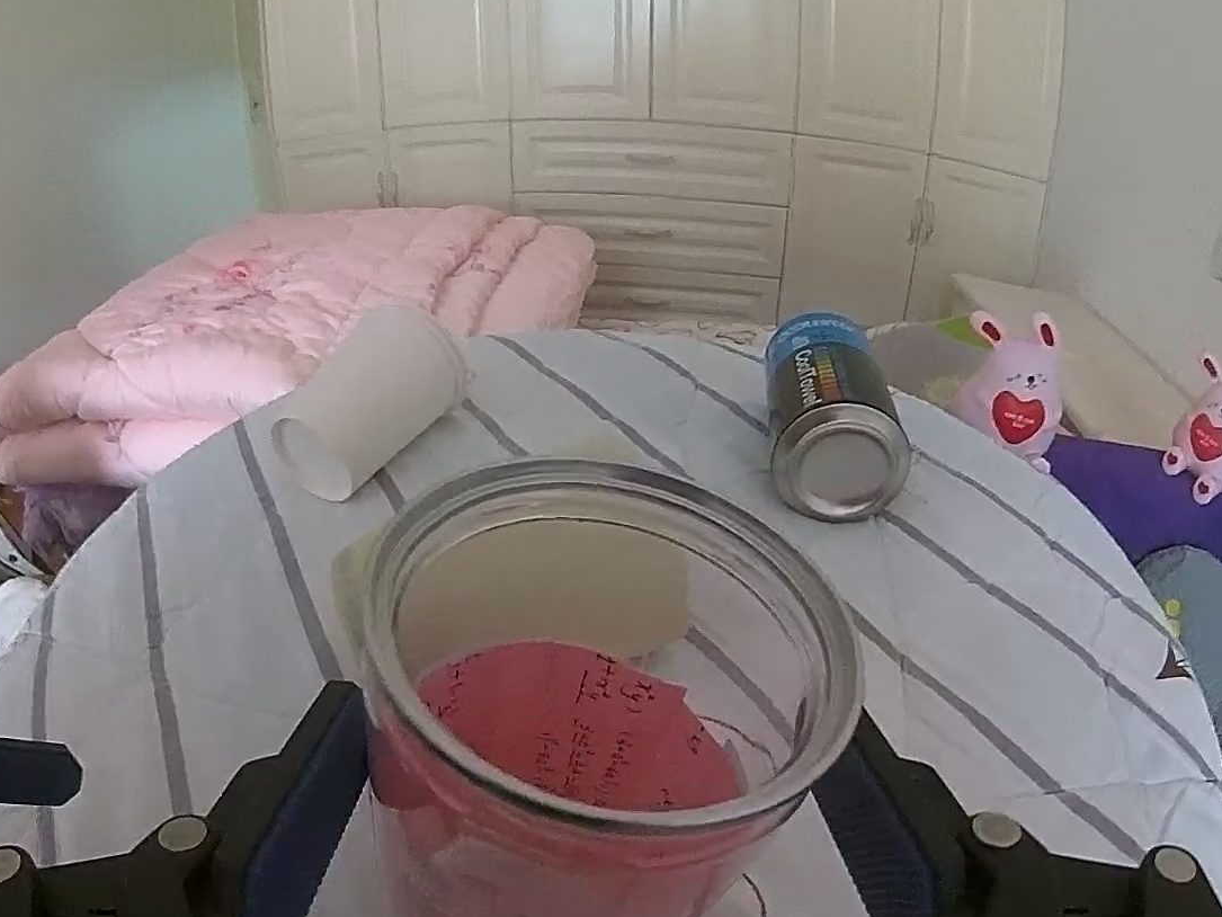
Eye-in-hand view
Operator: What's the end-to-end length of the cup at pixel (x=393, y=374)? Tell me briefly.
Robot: The true length of the cup at pixel (x=393, y=374), not its pixel size, is 0.103 m.
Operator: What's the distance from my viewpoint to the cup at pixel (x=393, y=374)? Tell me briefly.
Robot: Looking through the camera, the cup at pixel (x=393, y=374) is about 0.324 m away.
